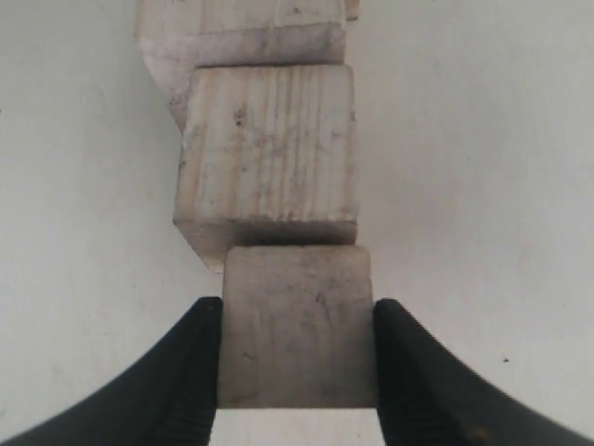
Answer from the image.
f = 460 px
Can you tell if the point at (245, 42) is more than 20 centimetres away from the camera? no
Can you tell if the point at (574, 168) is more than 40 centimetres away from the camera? no
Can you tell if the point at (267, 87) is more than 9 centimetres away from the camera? yes
